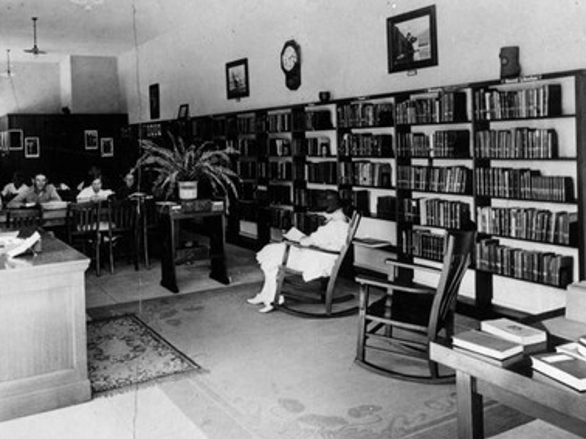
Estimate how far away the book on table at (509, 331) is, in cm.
216.4
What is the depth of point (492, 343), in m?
2.07
